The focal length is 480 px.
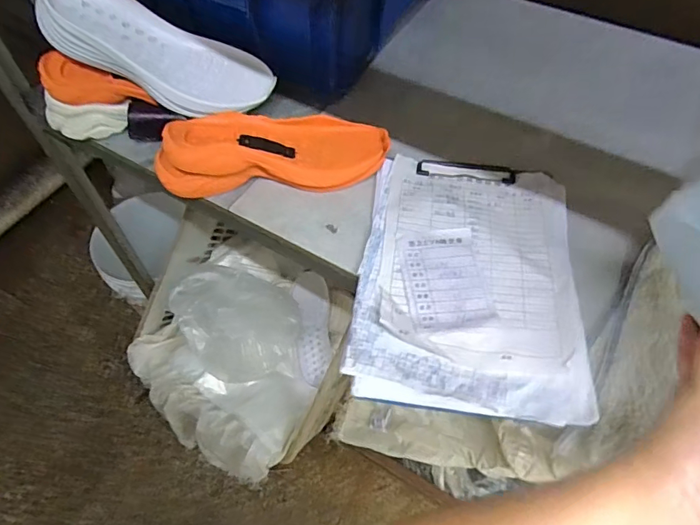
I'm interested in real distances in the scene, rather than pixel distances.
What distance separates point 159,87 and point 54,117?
0.503ft

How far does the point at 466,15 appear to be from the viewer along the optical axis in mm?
768

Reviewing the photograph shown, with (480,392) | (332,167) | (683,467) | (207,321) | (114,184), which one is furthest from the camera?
(114,184)

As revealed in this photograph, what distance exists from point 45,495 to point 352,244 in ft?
4.375

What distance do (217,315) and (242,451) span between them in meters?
0.288

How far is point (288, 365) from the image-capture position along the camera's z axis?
1.146 m

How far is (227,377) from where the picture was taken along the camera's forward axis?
1.028 metres

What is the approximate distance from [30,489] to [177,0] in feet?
4.666

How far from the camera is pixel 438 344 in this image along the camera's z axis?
461mm

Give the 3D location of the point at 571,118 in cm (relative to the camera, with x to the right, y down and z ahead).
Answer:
(29.6, -19.3, 65.4)

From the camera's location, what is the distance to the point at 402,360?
453 millimetres

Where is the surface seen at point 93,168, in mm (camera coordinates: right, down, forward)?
(-918, -336, 1710)

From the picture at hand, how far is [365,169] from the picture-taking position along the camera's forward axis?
588mm

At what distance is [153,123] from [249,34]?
0.565ft

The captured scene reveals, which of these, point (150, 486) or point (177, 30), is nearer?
point (177, 30)

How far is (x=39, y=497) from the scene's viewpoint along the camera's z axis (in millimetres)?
1367

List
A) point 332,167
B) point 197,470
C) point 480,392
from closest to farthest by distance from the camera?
point 480,392 < point 332,167 < point 197,470

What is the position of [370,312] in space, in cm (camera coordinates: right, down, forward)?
(2.0, 5.0, 48.0)

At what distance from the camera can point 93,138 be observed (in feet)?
2.122

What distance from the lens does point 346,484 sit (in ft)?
4.458

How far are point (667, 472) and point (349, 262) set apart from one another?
13.14 inches

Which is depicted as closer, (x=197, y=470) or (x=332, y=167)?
(x=332, y=167)
